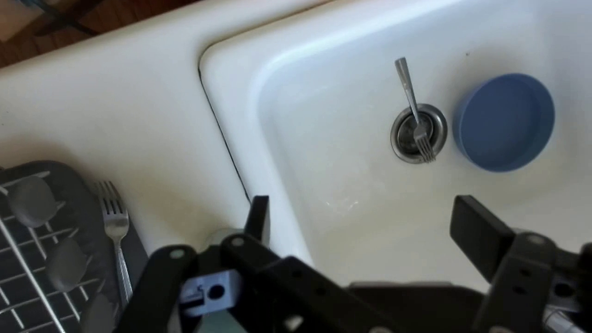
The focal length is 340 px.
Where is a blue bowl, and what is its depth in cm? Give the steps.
Pixel: (507, 122)
Opposite edges: (479, 85), (531, 160)
Size in the image = sqrt((531 - 479)^2 + (160 - 85)^2) = 91 px
Real size: about 16.5 cm
Depth = focal length * real size / size in the image = 340 * 16.5 / 91 = 61.6 cm
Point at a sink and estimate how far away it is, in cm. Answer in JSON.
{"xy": [324, 138], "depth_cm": 54.5}
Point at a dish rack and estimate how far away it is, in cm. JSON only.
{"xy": [28, 273], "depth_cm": 32.8}
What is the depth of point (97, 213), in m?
0.373
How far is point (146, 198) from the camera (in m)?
0.398
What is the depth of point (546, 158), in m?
0.612
